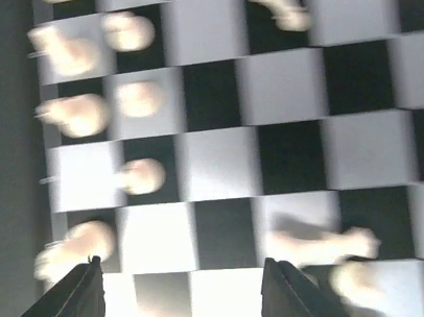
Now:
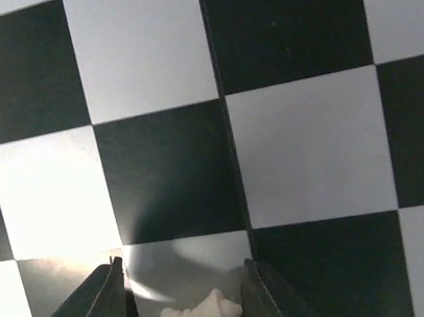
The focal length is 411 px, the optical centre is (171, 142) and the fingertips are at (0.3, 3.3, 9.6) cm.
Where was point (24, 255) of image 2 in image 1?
[198, 199]
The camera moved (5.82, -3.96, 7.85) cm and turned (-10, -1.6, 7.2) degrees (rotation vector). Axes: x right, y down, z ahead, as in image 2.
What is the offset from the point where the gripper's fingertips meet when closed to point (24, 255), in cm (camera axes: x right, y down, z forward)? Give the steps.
Same point in image 1: (198, 199)
Lens distortion: small
Corrected for the turn = (198, 199) rotated by (10, 1.6, -7.2) degrees = (212, 123)
Parallax in x = 212 - 24 = 188 px
Pixels from centre = 212 - 171 = 41 px
Depth = (focal length * move right - pixels from centre * move ahead) / parallax = (411 * 5.82 - 41 * 7.85) / 188 = (2392.02 - 321.85) / 188 = 2070.17 / 188 = 11.0 cm
Right of the camera = (x - centre x) * depth / focal length = (24 - 171) * 11.0 / 411 = -3.9 cm
Down from the camera = (y - centre y) * depth / focal length = (255 - 142) * 11.0 / 411 = 3.0 cm
From the fingertips = (right, down, depth) - fingertips = (-3.9, 3.0, 11.0) - (0.3, 3.3, 9.6) = (-4.2, -0.3, 1.4) cm
Is that point where the fingertips would close? maybe
